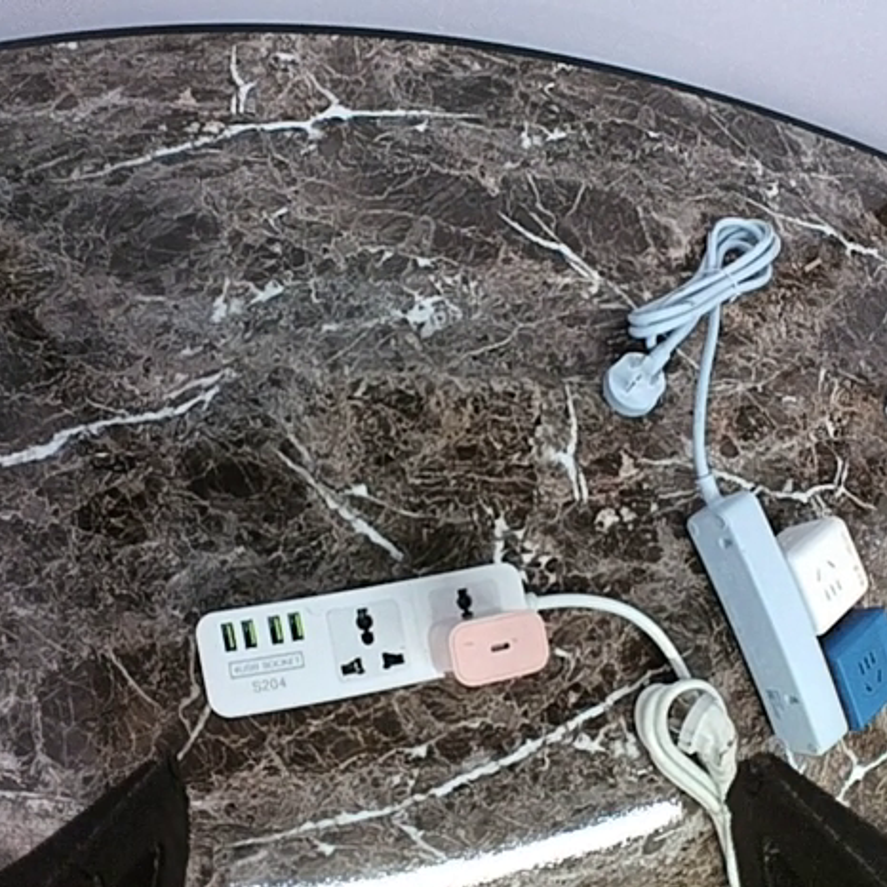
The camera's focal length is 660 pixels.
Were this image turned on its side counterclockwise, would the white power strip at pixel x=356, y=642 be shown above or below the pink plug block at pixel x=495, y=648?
below
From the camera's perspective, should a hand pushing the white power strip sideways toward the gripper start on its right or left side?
left
